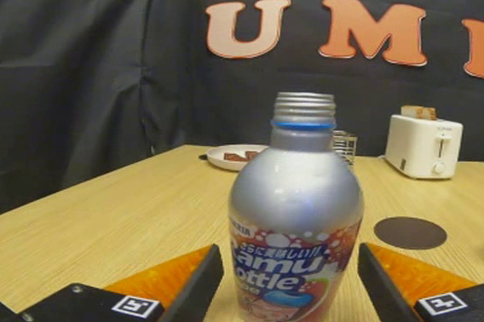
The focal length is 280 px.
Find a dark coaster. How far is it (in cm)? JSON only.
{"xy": [410, 232], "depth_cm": 30.9}
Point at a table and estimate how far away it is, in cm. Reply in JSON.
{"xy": [112, 218], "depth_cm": 31.0}
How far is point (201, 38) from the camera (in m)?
0.91
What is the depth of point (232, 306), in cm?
17.4
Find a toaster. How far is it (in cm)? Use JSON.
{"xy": [423, 145], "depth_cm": 52.9}
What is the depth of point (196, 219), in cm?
34.3
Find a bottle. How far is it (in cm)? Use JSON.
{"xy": [295, 218], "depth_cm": 11.4}
